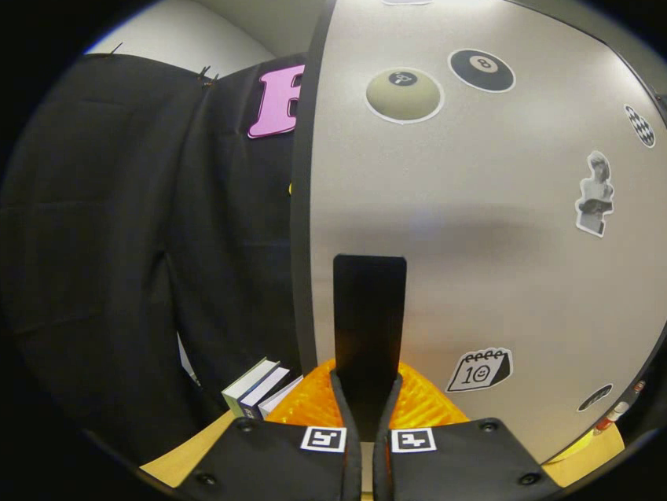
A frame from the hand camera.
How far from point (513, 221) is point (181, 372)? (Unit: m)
1.079
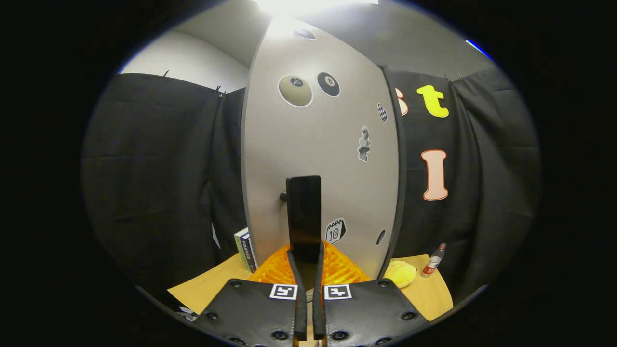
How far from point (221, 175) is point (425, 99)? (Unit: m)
0.529
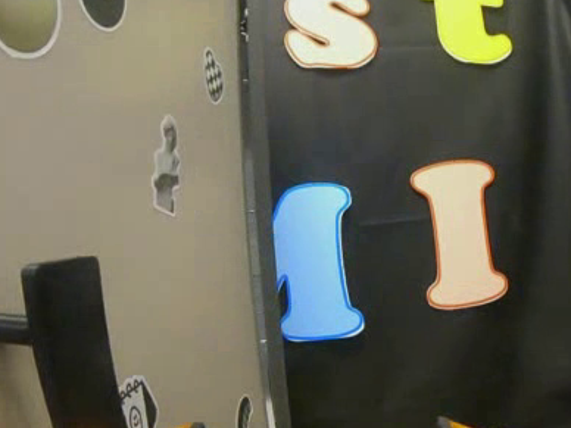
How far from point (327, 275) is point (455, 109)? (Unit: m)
0.457
